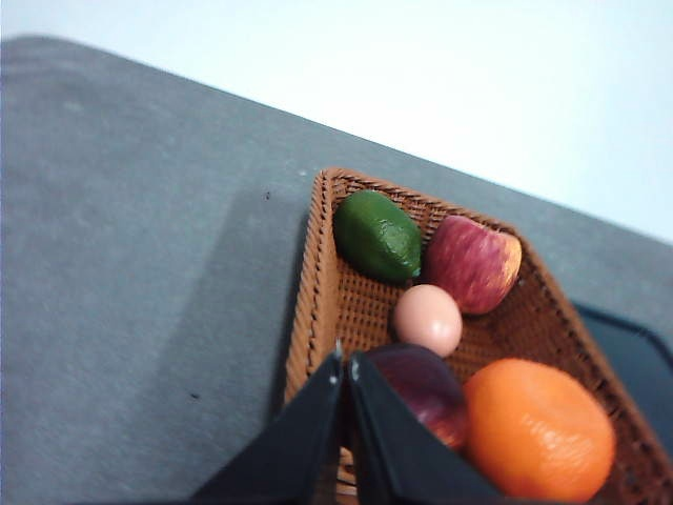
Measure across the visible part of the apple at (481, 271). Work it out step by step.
Physical size ≈ 7.0 cm
Edge pixels: (426, 249), (514, 284)
Size in the image = √((514 − 426)² + (284 − 249)²) = 95 px
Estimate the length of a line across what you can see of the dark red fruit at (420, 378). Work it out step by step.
Physical size ≈ 4.9 cm
Edge pixels: (394, 346), (465, 432)
Size in the image = √((465 − 394)² + (432 − 346)²) = 112 px
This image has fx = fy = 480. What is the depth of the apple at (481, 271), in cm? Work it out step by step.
Distance from the camera = focal length × physical size ÷ size in the image = 480 × 7.0 ÷ 95 = 35.4 cm
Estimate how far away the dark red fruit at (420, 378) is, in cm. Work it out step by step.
Distance from the camera = focal length × physical size ÷ size in the image = 480 × 4.9 ÷ 112 = 21.0 cm
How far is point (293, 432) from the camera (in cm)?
8.6
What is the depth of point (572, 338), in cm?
32.0
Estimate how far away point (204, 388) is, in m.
0.26
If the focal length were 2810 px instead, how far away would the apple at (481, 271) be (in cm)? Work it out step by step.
Distance from the camera = focal length × physical size ÷ size in the image = 2810 × 7.0 ÷ 95 = 207.1 cm
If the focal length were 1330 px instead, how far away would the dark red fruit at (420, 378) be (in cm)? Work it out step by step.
Distance from the camera = focal length × physical size ÷ size in the image = 1330 × 4.9 ÷ 112 = 58.2 cm
